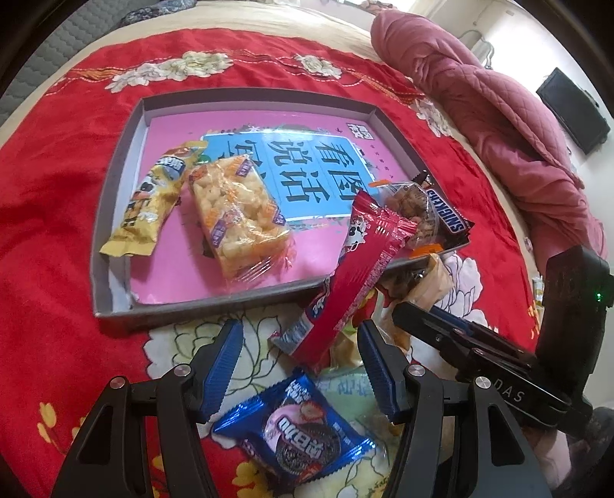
How far is it from the surface at (304,332) over to the surface at (426,198)? I need it in mm. -> Estimated: 153 millimeters.
what is distance of the surface at (304,332) to the camera
I need it in mm. -> 121 millimeters, roughly.
Which one is farther, camera-wise: the surface at (400,176) or the surface at (466,287)? -> The surface at (400,176) is further away.
When you look at this photo, can you tell me which of the two, the surface at (299,449) or the surface at (255,178), is positioned farther away from the camera that took it? -> The surface at (255,178) is further.
how far apart the surface at (400,176) and the surface at (255,178)
I need it in mm. -> Straight line: 183 millimeters.
